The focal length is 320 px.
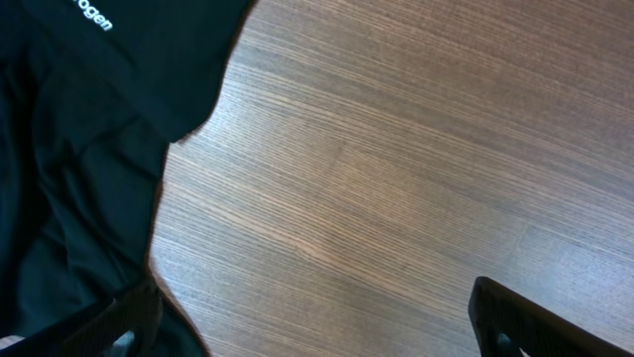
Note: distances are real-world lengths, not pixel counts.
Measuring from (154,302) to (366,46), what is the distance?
0.225 meters

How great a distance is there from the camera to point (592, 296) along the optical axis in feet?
0.868

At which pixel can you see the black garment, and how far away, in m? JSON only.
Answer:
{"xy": [70, 178], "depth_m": 0.245}

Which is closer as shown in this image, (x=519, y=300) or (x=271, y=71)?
(x=519, y=300)

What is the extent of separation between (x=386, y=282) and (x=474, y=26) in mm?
214

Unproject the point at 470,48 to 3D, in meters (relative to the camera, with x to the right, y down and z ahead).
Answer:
(0.118, -0.101, 0.247)

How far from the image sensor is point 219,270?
26.8 centimetres

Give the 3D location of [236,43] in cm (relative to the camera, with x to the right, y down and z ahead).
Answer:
(-6.3, -10.6, 25.0)

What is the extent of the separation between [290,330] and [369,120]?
187 mm

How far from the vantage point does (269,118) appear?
255 millimetres

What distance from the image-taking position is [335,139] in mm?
256

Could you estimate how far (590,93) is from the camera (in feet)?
0.817

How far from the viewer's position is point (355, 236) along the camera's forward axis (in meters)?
0.263

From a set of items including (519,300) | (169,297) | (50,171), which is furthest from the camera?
(169,297)

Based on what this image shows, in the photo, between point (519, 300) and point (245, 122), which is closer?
point (519, 300)

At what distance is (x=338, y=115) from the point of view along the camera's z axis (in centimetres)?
25.4

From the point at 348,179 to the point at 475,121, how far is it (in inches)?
4.33

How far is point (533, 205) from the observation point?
258 millimetres
